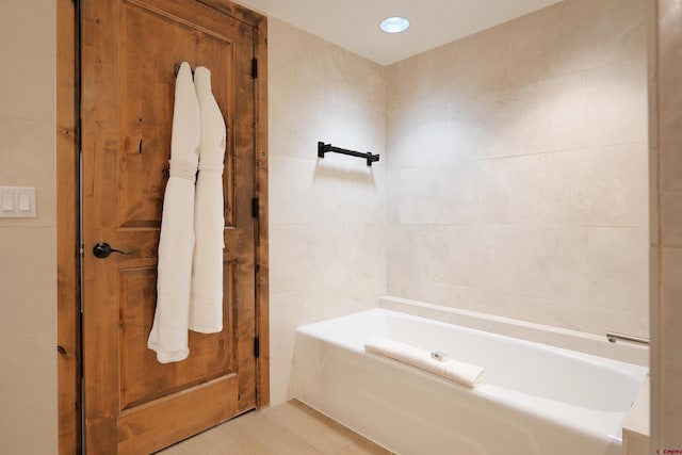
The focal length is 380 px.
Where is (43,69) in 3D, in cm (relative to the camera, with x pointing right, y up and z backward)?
(-115, 61, -145)

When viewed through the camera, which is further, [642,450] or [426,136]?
[426,136]

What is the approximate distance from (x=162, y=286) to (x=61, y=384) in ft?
1.70

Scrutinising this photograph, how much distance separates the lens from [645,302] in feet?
5.89

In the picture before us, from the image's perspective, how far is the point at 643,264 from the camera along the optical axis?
179 centimetres

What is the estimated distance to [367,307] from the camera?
2.75 meters

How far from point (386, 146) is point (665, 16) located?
261cm

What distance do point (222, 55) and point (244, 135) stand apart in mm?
425

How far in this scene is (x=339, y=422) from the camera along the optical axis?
205 centimetres

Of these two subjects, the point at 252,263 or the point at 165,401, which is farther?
the point at 252,263

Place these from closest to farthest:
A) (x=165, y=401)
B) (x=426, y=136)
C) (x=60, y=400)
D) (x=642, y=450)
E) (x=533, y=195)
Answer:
(x=642, y=450) → (x=60, y=400) → (x=165, y=401) → (x=533, y=195) → (x=426, y=136)

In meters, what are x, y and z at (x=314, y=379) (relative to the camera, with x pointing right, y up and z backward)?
(-0.15, -0.89, -2.20)

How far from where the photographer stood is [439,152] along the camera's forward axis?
101 inches

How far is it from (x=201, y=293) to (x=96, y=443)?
2.42ft

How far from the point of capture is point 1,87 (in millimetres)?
1366

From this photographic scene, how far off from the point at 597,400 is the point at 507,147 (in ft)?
4.52

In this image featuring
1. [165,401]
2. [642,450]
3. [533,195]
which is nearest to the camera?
[642,450]

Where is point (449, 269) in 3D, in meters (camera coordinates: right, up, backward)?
(0.72, -0.28, -2.52)

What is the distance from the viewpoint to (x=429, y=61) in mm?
2621

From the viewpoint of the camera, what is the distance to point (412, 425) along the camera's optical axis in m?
1.69

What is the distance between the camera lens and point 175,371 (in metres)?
1.86

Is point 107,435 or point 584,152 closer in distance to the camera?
point 107,435

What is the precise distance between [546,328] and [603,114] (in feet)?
3.77
